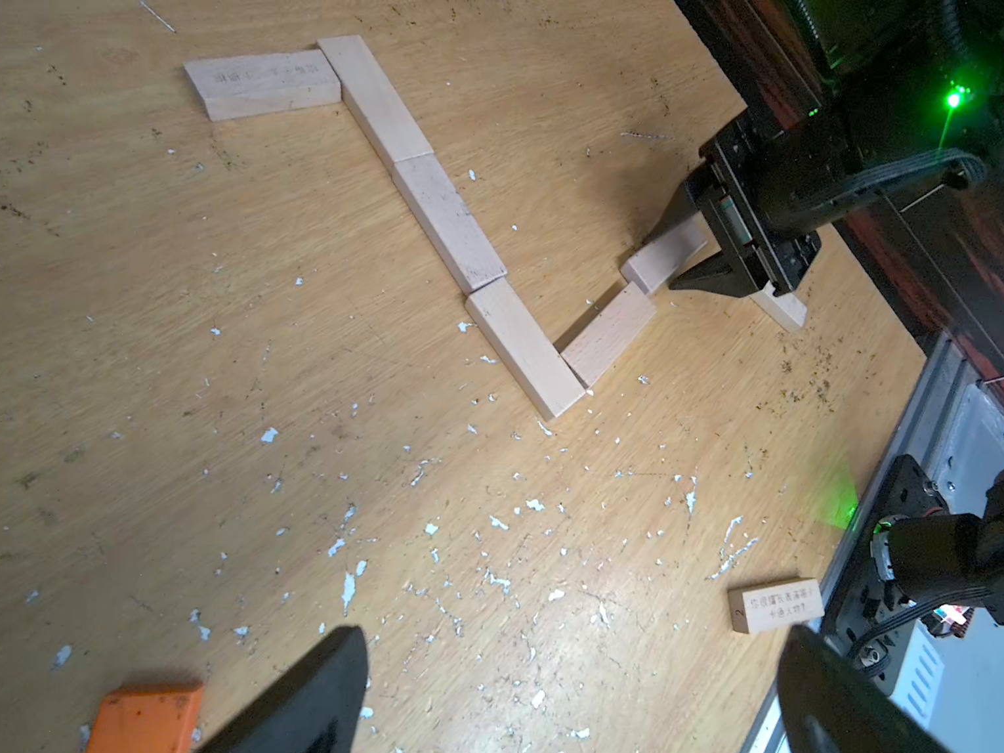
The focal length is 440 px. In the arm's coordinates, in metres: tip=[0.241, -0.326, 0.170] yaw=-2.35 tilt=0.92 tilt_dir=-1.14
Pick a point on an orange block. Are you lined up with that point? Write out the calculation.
Orange block: pixel (139, 736)
Spot straight below the gripper: (434, 610)
Offset right in the picture: about -0.107 m
Offset up in the picture: about -0.037 m
Picture right, in the arm's axes = (cos(yaw), sin(yaw)) = (cos(-2.35), sin(-2.35)) = (-0.703, -0.711)
Picture up, in the arm's axes = (-sin(yaw), cos(yaw)) = (0.711, -0.703)
Move = offset right * picture right + offset up * picture up = -0.107 * (-0.703, -0.711) + (-0.037) * (0.711, -0.703) = (0.049, 0.102) m
Goal = tip + move = (0.241, -0.326) + (0.049, 0.102) = (0.290, -0.224) m
Distance to move = sqrt(0.049^2 + 0.102^2) = 0.113 m
Lined up (within 0.02 m)? 0.113 >= 0.02, so no
